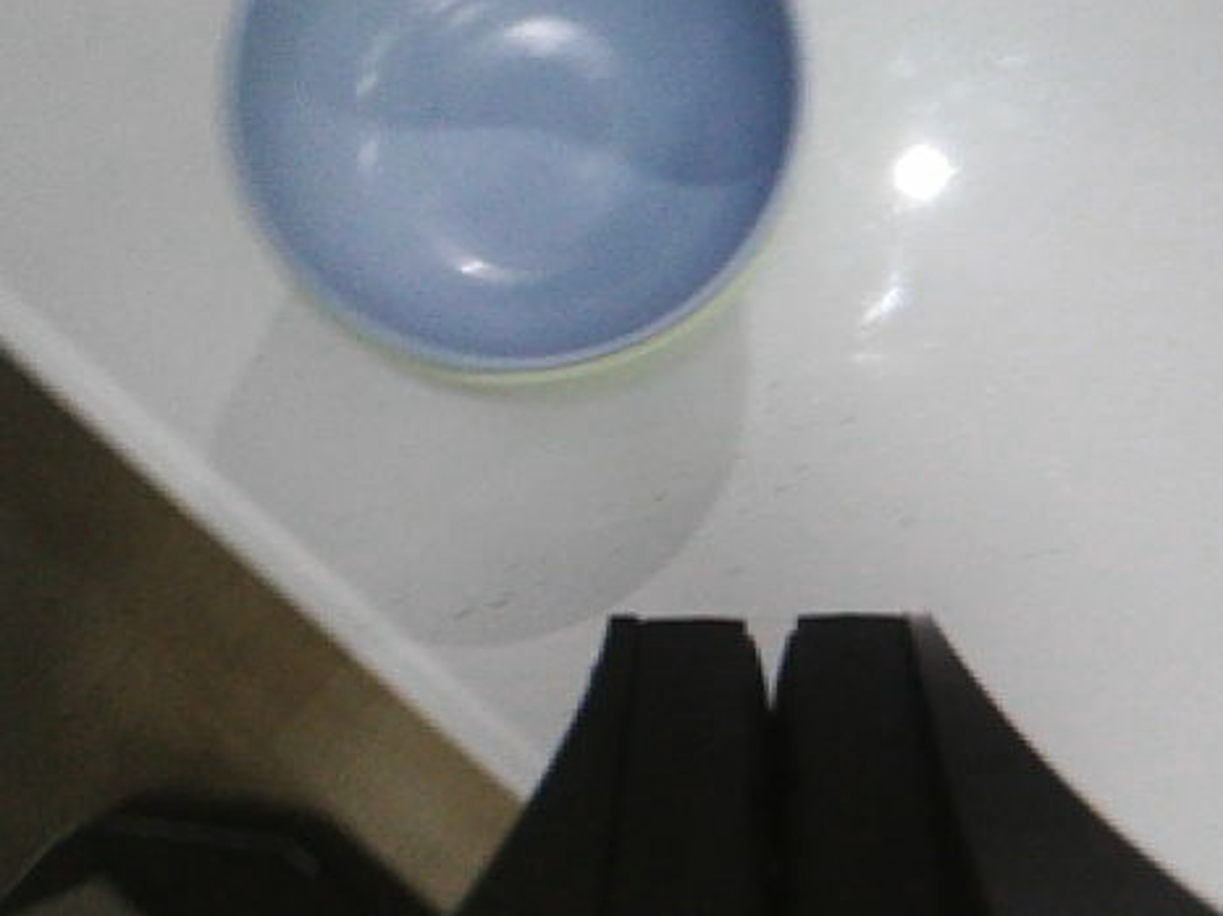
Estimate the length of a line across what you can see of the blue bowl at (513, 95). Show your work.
Physical span ≈ 13.3 cm
Edge pixels: (229, 90), (796, 90)
Span in the image = 796 - 229 = 567 px
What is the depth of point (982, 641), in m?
0.329
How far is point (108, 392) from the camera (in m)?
0.352
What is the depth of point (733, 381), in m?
0.356
